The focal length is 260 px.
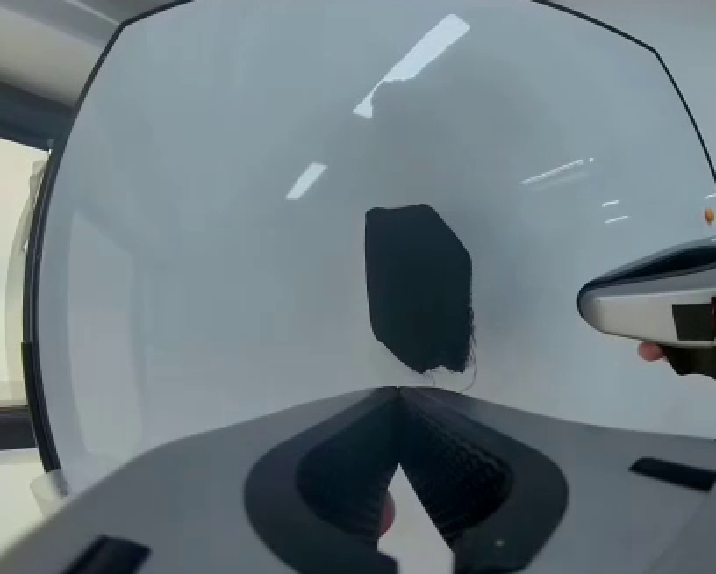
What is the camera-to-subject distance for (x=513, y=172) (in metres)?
0.23

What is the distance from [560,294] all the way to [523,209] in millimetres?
100

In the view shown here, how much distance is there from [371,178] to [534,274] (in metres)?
0.19

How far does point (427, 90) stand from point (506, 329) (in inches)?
10.88

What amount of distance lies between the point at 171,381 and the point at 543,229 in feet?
1.38

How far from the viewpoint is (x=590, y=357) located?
0.23m

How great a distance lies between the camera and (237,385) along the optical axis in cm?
24.6

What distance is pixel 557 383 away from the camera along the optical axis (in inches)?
9.15

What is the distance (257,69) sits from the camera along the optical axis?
0.839 feet

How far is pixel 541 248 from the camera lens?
0.764ft

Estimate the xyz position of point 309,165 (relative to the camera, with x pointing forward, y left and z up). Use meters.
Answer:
(0.247, 0.050, 0.118)

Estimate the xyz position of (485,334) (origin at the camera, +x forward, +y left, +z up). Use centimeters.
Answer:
(23.8, -12.2, -4.9)

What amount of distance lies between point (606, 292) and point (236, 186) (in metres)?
0.31

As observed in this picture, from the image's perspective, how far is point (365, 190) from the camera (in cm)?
24.3

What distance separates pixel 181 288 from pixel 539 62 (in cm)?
52.8

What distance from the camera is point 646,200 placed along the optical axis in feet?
0.73

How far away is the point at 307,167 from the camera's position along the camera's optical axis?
24.7 cm

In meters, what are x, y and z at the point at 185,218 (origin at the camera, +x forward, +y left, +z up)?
(0.254, 0.181, 0.066)
